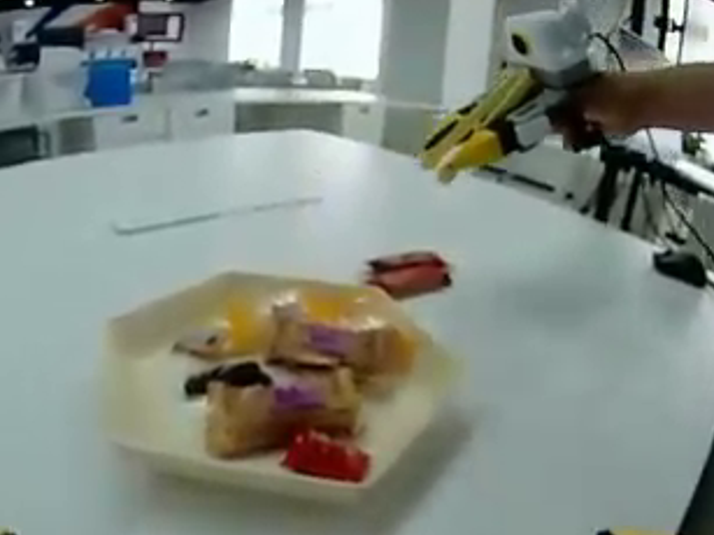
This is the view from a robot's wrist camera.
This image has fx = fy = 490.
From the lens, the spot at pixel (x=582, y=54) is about 39 centimeters away.
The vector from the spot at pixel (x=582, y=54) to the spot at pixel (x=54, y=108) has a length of 247 centimeters.
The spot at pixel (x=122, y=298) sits 38 centimeters from the camera.
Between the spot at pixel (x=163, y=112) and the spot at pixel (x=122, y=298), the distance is 228 centimeters.
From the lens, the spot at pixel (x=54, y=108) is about 206 centimeters away.
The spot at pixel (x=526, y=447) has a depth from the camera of 27 centimeters.
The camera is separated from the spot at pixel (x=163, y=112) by 235 centimeters.
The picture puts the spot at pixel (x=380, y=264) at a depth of 47 centimeters.
